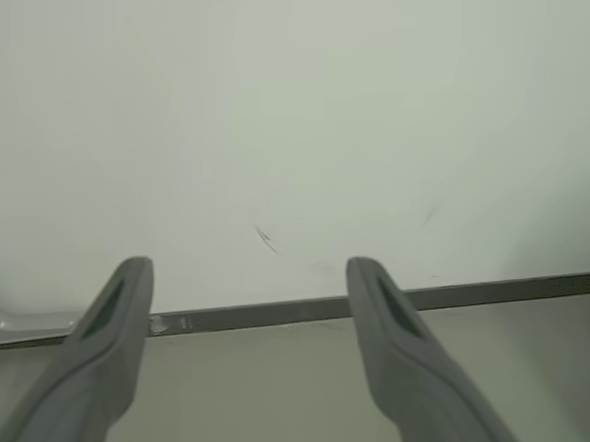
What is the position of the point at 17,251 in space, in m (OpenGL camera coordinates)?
(-0.446, -0.050, -0.761)

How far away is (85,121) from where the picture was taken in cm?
67.2

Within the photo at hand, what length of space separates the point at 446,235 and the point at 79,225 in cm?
59.4

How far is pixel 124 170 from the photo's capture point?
0.716m

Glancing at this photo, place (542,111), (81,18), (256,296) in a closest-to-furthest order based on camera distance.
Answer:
(81,18) → (542,111) → (256,296)

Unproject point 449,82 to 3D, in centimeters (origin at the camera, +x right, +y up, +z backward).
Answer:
(21.7, 19.5, -70.1)

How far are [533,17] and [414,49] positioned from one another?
16.1 cm

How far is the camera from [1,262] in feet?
2.517

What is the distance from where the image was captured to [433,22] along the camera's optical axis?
0.656 meters

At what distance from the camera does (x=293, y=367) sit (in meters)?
0.792

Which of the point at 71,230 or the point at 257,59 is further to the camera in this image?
the point at 71,230

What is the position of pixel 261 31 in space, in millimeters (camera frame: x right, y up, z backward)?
(-44, 251, -640)

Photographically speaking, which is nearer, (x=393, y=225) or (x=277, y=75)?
(x=277, y=75)

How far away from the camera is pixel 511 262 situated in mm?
881

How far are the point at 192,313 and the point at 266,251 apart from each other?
0.180 meters

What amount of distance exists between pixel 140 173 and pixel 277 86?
24.1 centimetres

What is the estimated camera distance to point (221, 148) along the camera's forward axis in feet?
2.352

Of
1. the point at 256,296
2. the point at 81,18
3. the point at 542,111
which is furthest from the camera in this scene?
the point at 256,296

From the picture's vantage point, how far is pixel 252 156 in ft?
2.386

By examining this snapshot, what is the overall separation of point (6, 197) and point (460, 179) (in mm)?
699

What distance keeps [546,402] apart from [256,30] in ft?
2.127

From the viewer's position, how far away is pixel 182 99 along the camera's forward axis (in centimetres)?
67.3
